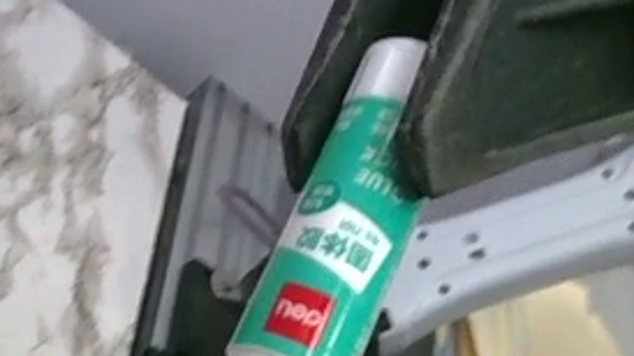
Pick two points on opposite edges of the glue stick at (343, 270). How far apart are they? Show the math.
Physical size: about 1.8 cm
Opposite edges: (278, 243), (384, 288)
Size in the image = sqrt((384 - 278)^2 + (288 - 243)^2) = 115 px
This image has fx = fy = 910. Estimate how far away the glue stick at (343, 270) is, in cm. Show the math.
Depth = focal length * physical size / size in the image = 910 * 1.8 / 115 = 14.2 cm
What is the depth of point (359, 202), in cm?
14.1
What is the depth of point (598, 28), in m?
0.166
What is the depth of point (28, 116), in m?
0.625
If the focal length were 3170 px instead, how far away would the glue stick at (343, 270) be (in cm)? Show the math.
Depth = focal length * physical size / size in the image = 3170 * 1.8 / 115 = 49.6 cm
